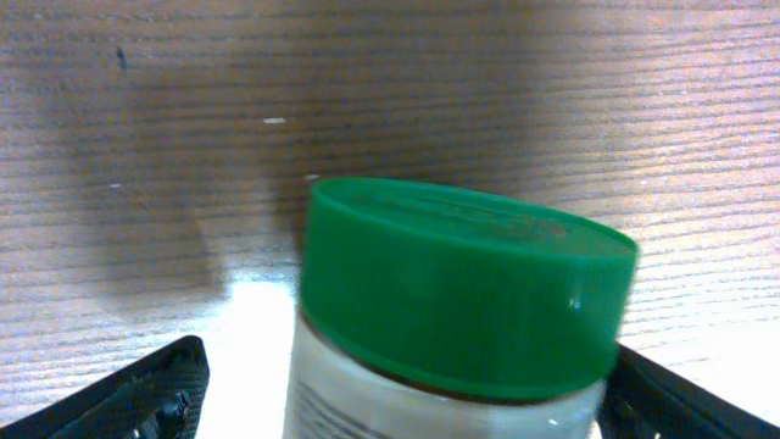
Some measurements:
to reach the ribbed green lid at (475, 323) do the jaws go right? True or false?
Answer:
True
